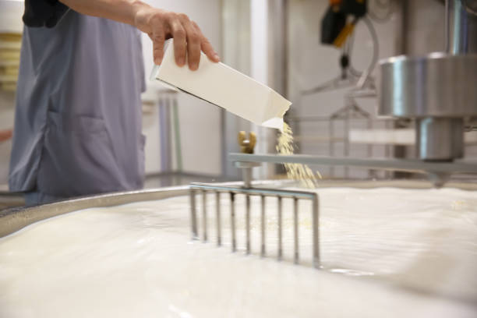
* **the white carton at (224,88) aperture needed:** 6.3 cm
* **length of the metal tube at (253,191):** 19.0 cm
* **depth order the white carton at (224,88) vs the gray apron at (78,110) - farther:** The gray apron
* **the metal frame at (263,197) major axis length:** 19.8 cm
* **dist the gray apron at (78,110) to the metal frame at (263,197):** 68.9 cm
